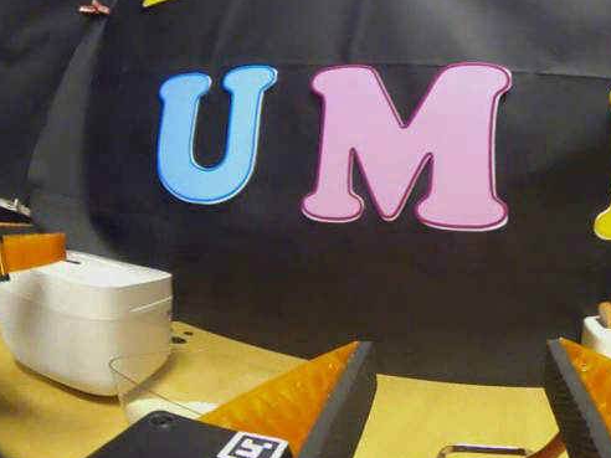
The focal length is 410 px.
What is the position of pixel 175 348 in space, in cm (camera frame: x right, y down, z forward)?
(-29.5, 28.5, 78.6)

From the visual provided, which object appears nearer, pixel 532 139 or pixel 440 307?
pixel 532 139

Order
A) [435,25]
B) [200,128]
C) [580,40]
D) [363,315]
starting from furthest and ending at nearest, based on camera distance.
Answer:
[200,128] → [363,315] → [435,25] → [580,40]

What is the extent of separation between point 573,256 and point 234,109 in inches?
27.39

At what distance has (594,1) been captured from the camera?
0.43 meters

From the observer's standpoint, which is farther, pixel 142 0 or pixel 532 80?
pixel 142 0

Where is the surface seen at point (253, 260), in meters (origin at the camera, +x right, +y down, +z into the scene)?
(-0.105, 0.070, 0.787)

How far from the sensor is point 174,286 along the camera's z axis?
894mm

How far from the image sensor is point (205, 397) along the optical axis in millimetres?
562

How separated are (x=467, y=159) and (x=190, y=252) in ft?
1.99

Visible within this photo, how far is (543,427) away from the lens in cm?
42.8

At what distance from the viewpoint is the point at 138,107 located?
89.6 cm

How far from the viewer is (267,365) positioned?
75.1 centimetres

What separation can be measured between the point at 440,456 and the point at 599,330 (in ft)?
0.96

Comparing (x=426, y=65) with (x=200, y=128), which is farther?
(x=200, y=128)

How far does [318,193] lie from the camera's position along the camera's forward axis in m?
0.70

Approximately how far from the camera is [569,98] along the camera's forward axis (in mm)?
477

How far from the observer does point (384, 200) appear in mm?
648

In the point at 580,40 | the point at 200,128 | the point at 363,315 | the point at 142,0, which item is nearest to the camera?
the point at 580,40

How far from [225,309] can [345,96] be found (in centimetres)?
55.7

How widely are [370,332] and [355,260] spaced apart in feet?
0.52

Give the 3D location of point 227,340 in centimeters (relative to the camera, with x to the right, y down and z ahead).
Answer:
(-19.7, 29.1, 88.9)

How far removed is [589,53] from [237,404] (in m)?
0.68
